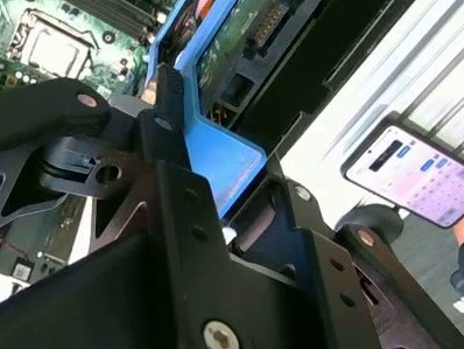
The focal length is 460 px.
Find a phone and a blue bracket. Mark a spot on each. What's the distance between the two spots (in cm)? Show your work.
Phone: pixel (419, 176), depth ≈ 48.8 cm
Blue bracket: pixel (217, 152), depth ≈ 13.3 cm
Offset across the image ≈ 25.0 cm
Depth offset = 48.8 − 13.3 = 35.5 cm
Straight-line distance = √(offset across the image² + depth offset²) = √(25.0² + 35.5²) = 43.4 cm
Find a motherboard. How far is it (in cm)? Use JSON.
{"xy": [35, 16], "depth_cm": 39.8}
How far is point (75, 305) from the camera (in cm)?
6.8
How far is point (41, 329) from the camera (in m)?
0.062
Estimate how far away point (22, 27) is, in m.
0.403
